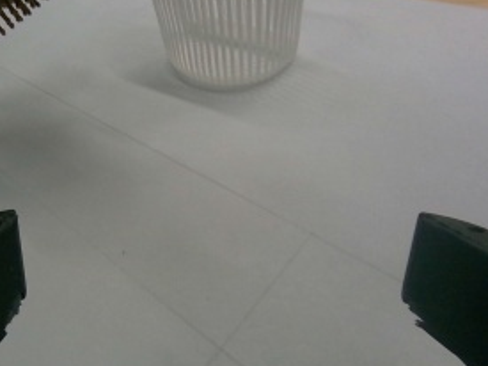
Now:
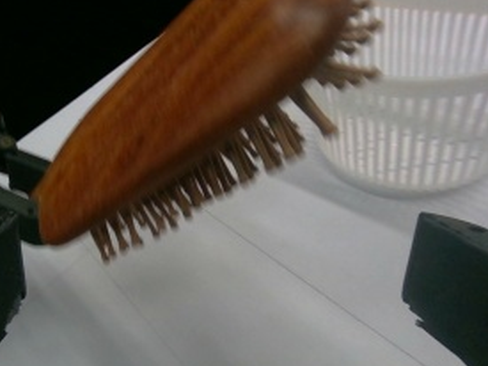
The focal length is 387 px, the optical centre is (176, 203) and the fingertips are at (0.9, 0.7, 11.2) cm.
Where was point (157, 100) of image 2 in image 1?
out of view
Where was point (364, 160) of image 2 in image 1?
[196, 62]
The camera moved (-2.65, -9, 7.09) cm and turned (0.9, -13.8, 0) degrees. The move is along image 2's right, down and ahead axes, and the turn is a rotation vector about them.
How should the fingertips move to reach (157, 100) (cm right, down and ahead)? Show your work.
Match in image 1: out of view, so can't triangulate
Depth by eye: about 10.0 cm
Right of the camera = (x - centre x) * depth / focal length = (157 - 176) * 10.0 / 387 = -0.5 cm
Down from the camera = (y - centre y) * depth / focal length = (100 - 203) * 10.0 / 387 = -2.7 cm
From the fingertips = (right, down, depth) - fingertips = (-0.5, -2.7, 10.0) - (0.9, 0.7, 11.2) = (-1.4, -3.4, -1.2) cm
Between the fingers? no
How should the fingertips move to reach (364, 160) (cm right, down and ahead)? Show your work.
Match in image 1: (196, 62)
Lens distortion: small
Without the rotation = (196, 62) rotated by (-0.9, 13.8, 0) degrees = (292, 63)
Shift in y = 63 - 160 = -97 px
Pixels from centre = 63 - 203 = -140 px
Depth = (focal length * move down - pixels from centre * move ahead) / shift = (387 * (-9) - (-140) * 7.09) / (-97) = (-3483 - (-992.6)) / (-97) = -2490.4 / (-97) = 25.7 cm
Right of the camera = (x - centre x) * depth / focal length = (364 - 176) * 25.7 / 387 = 12.5 cm
Down from the camera = (y - centre y) * depth / focal length = (160 - 203) * 25.7 / 387 = -2.9 cm
From the fingertips = (right, down, depth) - fingertips = (12.5, -2.9, 25.7) - (0.9, 0.7, 11.2) = (11.6, -3.6, 14.5) cm
Between the fingers? no
